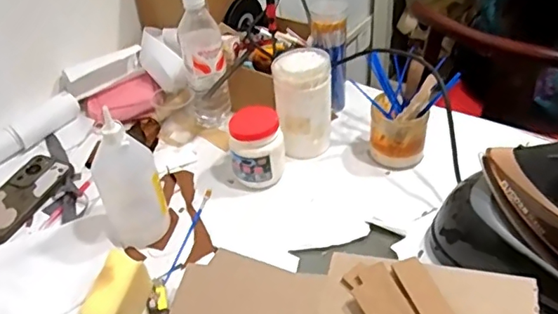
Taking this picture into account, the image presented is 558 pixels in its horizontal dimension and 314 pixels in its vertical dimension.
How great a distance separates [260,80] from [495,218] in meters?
0.448

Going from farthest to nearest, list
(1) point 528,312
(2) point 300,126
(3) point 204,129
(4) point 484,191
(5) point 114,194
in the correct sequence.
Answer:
1. (3) point 204,129
2. (2) point 300,126
3. (5) point 114,194
4. (4) point 484,191
5. (1) point 528,312

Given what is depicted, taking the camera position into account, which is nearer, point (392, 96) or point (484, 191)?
point (484, 191)

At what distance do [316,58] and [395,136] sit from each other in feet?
0.522

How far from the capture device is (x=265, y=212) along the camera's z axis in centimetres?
74.2

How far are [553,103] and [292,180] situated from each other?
0.735 m

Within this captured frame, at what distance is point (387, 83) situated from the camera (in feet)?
2.596

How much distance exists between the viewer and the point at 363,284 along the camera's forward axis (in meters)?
0.444

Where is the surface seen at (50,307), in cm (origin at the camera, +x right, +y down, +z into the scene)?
(-27.3, 17.9, 63.1)

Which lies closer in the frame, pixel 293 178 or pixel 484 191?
pixel 484 191

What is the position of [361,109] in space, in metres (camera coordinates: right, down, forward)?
(0.143, -0.083, 0.921)

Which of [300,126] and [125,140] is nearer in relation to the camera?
[125,140]

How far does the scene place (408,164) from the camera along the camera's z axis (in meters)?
0.788

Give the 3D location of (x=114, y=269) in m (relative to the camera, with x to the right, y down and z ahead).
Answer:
(-0.188, 0.129, 0.606)

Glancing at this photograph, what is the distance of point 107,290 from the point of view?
1.944 feet

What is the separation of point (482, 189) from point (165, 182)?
44.2 centimetres

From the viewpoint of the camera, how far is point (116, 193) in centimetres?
67.4

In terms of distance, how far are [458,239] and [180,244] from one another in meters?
0.356

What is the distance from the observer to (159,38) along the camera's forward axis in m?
0.963

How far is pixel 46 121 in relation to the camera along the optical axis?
89.0 cm

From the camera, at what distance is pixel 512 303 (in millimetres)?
424

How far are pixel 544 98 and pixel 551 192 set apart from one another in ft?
2.427

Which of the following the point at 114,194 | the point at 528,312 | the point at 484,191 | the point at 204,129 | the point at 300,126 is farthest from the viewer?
the point at 204,129
